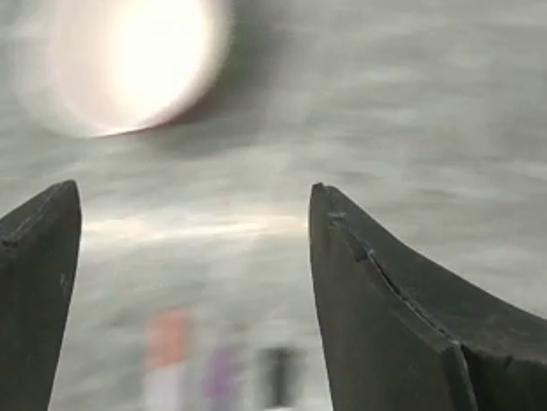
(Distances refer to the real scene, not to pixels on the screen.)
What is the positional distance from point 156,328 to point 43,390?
294mm

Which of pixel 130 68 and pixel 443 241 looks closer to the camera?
pixel 443 241

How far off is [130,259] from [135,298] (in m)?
0.024

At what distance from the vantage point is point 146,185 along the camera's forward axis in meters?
0.430

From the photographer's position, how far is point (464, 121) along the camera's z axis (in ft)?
1.254

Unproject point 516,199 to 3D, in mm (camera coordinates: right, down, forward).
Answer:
(124, -4, 371)

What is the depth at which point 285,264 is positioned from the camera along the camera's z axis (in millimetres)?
401

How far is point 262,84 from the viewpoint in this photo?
16.41 inches

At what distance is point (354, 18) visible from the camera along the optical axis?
15.97 inches

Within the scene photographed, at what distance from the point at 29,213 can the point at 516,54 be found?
321 mm

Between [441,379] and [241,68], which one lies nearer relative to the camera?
[441,379]

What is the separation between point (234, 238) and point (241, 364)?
70mm

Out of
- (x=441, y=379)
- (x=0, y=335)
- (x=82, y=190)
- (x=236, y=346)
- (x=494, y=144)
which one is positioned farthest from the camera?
(x=82, y=190)

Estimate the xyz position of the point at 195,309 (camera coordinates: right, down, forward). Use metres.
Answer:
(-0.046, 0.059, 0.412)

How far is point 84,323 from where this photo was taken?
431 millimetres

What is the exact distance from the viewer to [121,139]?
1.439ft

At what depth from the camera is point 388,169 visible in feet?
1.283

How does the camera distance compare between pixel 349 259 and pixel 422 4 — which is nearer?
pixel 349 259

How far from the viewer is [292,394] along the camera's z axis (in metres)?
0.391

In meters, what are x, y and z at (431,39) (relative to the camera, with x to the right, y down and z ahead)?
(0.089, -0.093, 0.392)

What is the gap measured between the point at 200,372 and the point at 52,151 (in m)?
0.173

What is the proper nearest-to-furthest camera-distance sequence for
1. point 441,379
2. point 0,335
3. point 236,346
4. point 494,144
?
point 441,379, point 0,335, point 494,144, point 236,346

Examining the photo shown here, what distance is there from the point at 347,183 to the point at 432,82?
7.3 centimetres
